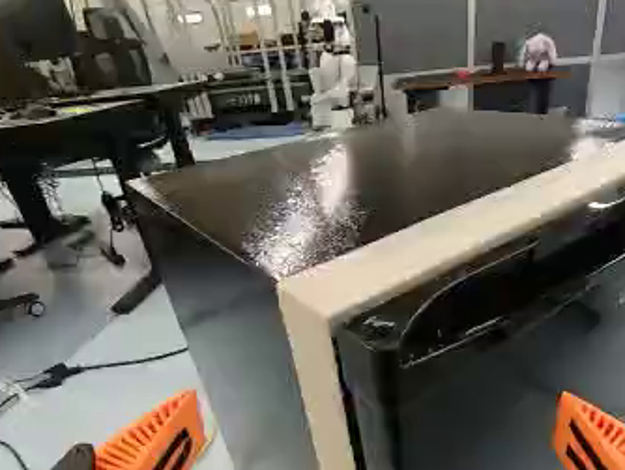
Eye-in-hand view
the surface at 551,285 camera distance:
23.2 cm
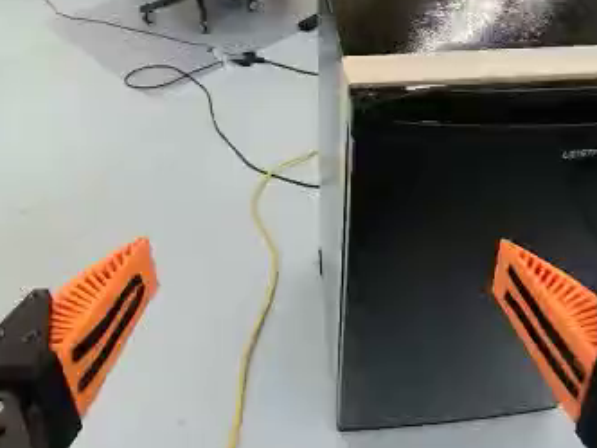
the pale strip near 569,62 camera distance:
37.1 cm
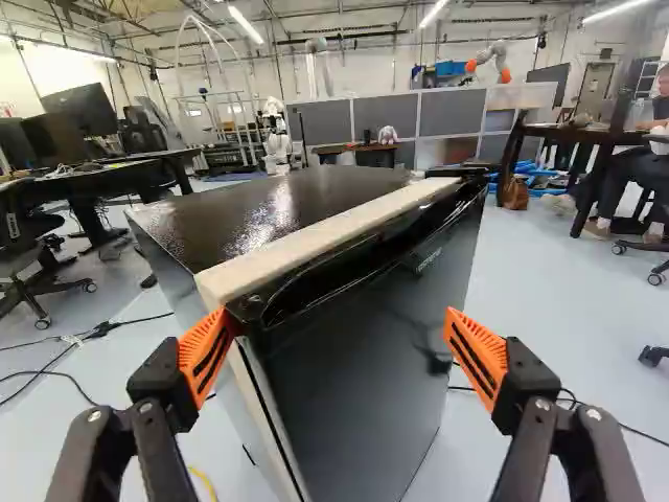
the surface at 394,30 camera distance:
581.1 cm
